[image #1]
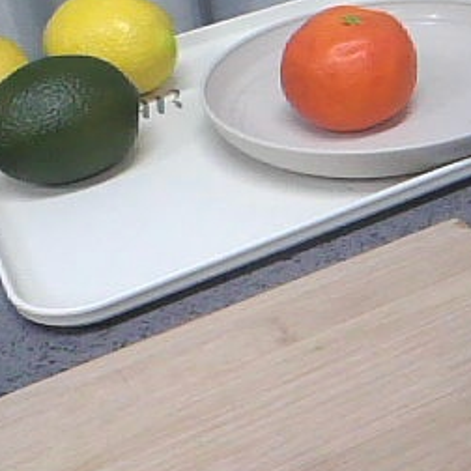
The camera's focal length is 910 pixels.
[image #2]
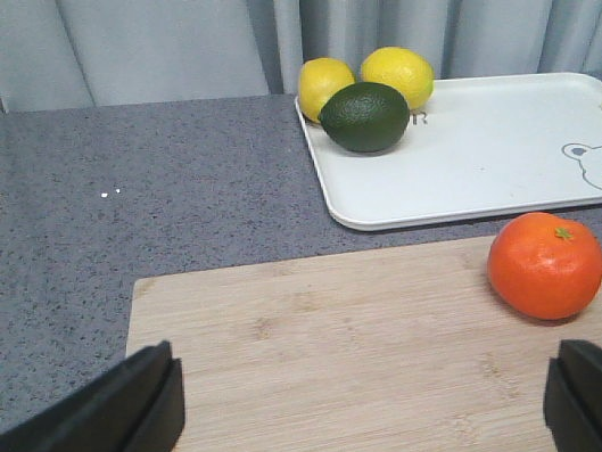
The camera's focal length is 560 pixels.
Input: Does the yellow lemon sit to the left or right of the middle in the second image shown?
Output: right
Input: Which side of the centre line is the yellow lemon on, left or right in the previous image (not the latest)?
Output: left
